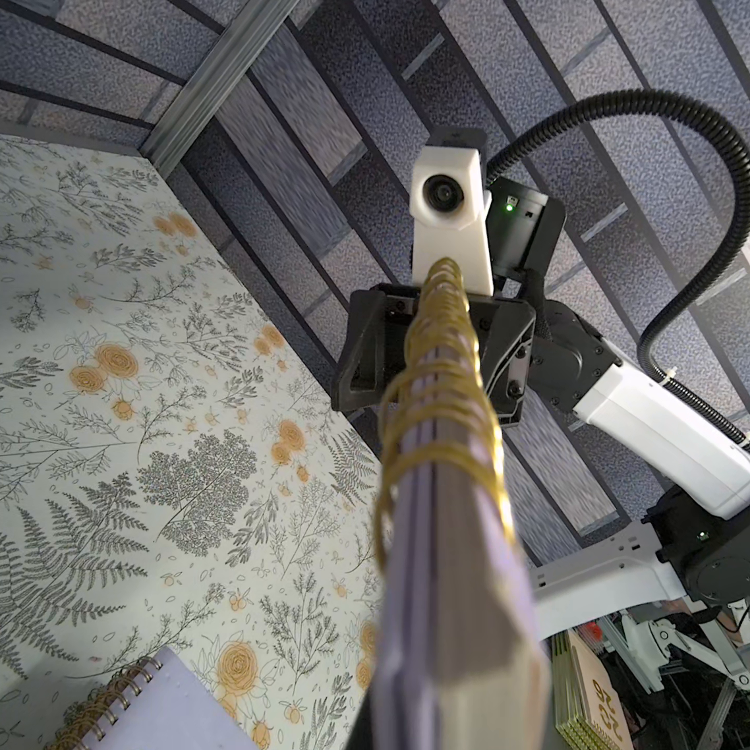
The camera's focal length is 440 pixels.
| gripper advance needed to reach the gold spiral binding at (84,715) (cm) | 9.8 |
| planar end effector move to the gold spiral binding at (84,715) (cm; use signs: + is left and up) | 21.5, -20.2 |
